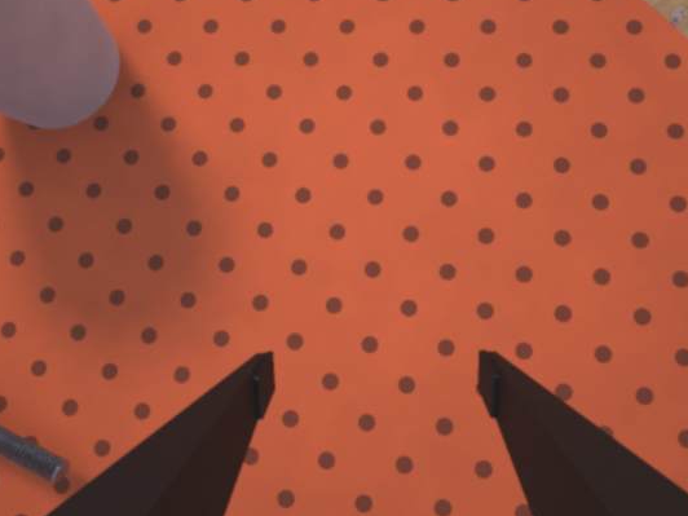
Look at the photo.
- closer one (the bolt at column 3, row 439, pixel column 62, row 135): The bolt at column 3, row 439.
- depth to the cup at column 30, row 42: 0.20 meters.
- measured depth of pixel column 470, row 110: 0.24 meters.
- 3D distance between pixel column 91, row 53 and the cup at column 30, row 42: 0.04 meters.
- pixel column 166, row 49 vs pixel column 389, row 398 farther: Pixel column 166, row 49.
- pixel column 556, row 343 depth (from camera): 0.22 meters.
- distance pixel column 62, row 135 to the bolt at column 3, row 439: 0.14 meters.
